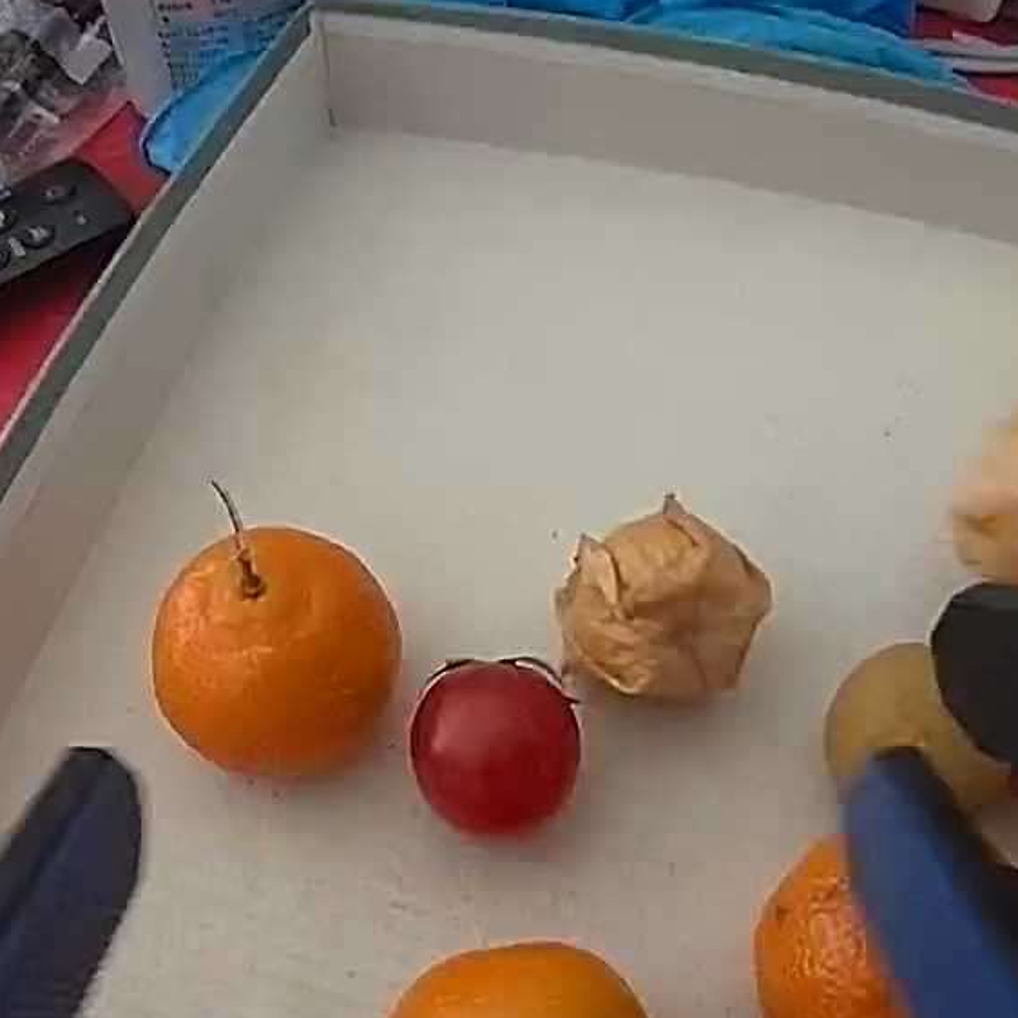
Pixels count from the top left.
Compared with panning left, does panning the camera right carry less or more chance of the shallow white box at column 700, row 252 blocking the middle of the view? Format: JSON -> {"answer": "more"}
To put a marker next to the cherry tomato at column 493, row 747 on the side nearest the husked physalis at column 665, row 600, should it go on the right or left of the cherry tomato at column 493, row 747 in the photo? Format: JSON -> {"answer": "right"}
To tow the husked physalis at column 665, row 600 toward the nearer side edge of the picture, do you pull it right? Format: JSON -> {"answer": "yes"}
